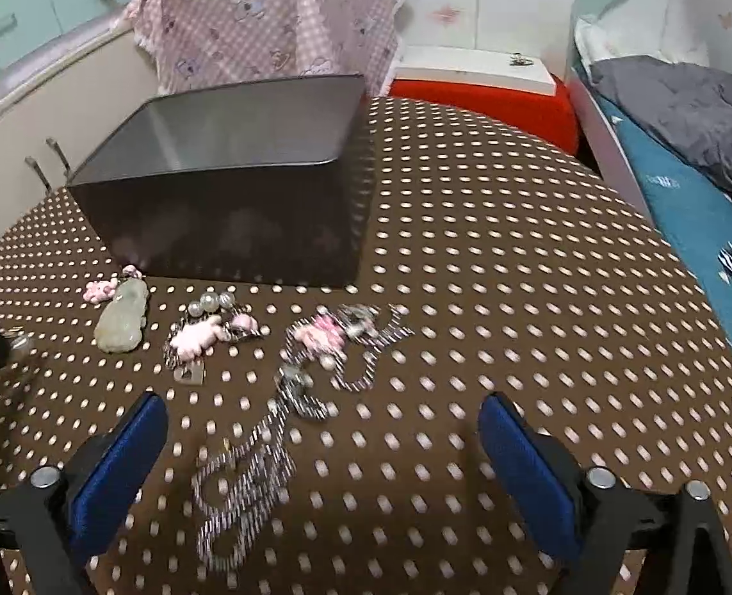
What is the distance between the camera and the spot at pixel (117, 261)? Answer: Around 19.3 centimetres
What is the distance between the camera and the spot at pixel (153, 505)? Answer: Around 12.1 centimetres
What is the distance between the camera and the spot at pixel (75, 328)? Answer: Around 17.6 centimetres
